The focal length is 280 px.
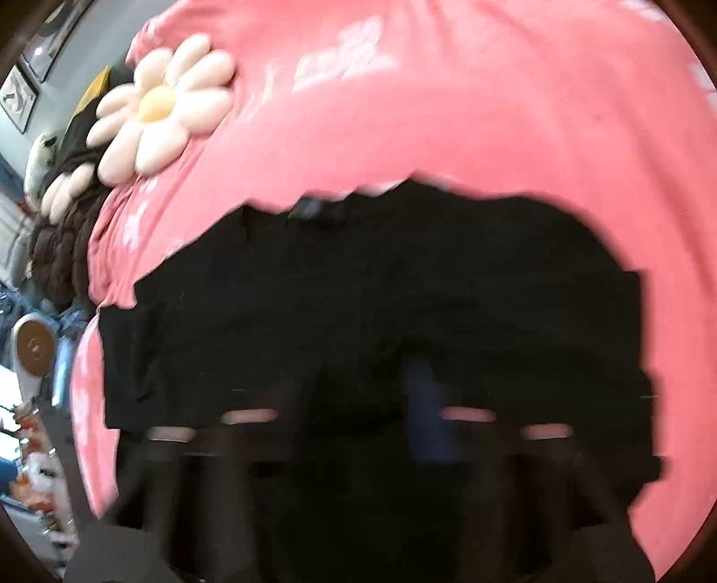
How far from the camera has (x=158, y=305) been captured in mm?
194

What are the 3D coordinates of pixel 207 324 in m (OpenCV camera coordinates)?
(-0.099, 0.022, 0.161)

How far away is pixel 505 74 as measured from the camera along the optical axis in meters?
0.259

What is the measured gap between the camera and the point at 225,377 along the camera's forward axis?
0.141 meters

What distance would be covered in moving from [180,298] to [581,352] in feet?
0.852

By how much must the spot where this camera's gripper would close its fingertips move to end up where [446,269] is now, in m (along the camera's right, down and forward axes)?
(0.042, -0.047, 0.002)

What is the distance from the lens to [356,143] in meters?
0.238

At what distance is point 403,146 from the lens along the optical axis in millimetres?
218

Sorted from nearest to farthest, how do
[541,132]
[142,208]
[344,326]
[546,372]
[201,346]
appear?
1. [546,372]
2. [344,326]
3. [201,346]
4. [541,132]
5. [142,208]

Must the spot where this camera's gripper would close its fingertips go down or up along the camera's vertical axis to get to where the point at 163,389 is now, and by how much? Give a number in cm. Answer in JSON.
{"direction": "down", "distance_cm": 3.4}

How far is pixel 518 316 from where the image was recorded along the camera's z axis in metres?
0.111

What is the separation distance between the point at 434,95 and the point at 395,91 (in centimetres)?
5.7

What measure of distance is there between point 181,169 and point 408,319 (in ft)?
1.947

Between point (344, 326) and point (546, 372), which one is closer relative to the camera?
point (546, 372)

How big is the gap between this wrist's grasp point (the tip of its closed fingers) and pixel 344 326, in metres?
0.021

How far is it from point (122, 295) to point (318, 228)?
14.92 inches

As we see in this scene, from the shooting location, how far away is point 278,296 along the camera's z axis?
0.153 meters

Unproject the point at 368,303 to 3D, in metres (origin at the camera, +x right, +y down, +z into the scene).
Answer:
(0.004, 0.006, 0.135)

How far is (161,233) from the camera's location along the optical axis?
323mm

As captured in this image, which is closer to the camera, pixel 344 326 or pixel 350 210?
pixel 344 326

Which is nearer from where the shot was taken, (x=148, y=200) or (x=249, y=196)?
(x=249, y=196)

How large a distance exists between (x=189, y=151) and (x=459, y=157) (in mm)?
622

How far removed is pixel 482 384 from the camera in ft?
0.337

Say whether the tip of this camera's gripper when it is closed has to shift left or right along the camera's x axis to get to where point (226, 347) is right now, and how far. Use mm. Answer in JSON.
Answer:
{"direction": "left", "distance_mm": 80}

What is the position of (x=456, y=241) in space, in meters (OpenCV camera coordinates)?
(0.050, -0.025, 0.135)

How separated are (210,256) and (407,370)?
171mm

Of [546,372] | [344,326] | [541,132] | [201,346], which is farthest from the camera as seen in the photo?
[541,132]
